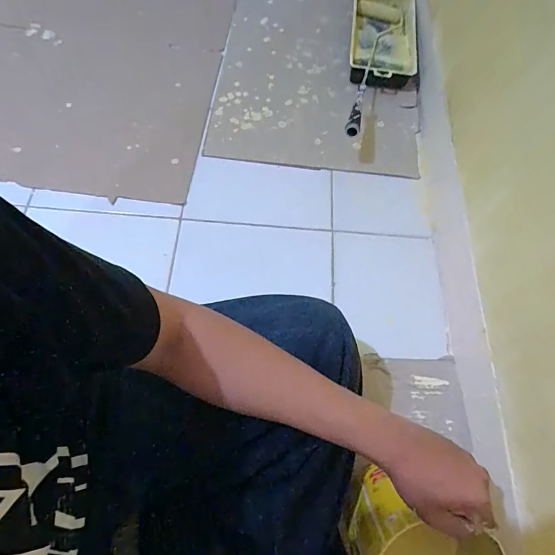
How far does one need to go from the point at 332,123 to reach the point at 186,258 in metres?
0.437

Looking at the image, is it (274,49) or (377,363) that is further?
(274,49)

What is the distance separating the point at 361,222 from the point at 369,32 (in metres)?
0.525

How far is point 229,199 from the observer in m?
0.799

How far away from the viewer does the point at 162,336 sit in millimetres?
366

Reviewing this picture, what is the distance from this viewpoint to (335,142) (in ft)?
2.632

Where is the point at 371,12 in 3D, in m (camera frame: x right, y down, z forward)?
(0.236, -0.668, 0.930)

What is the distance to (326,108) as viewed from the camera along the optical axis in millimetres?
833

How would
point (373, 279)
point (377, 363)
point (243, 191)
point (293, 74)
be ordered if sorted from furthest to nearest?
point (293, 74)
point (243, 191)
point (373, 279)
point (377, 363)

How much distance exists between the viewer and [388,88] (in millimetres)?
860

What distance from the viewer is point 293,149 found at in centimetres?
79.1

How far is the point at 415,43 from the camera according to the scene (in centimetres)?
90.8

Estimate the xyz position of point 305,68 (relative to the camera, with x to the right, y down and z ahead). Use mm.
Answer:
(67, -503, 885)

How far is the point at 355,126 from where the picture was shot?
0.704 metres

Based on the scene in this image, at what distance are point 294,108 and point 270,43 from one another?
9.79 inches

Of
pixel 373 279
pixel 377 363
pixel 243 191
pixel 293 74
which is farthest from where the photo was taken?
pixel 293 74

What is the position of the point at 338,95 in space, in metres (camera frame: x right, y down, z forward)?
(0.138, -0.418, 0.846)

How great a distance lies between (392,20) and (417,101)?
0.841 ft

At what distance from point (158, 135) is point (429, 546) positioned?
82.1 centimetres

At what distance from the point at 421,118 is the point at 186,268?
62.2cm

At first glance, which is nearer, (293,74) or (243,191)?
(243,191)

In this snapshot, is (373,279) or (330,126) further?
(330,126)

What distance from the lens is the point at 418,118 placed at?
2.768ft
